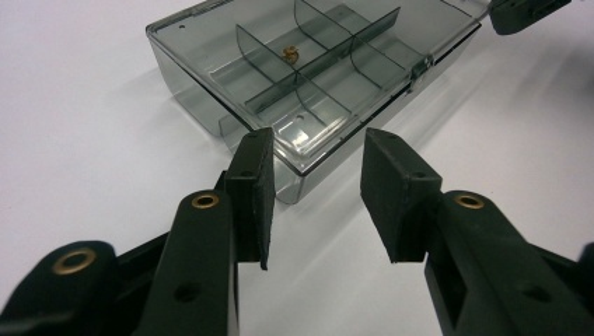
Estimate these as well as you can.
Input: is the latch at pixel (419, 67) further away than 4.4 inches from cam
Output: Yes.
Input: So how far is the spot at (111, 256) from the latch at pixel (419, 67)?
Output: ~17.2 centimetres
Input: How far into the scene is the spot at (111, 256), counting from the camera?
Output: Maybe 6.0 centimetres.
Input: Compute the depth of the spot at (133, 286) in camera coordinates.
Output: 6.5 centimetres or so.
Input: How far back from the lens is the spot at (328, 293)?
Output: Looks like 15.2 centimetres.
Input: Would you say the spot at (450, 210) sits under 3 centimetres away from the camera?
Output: No.
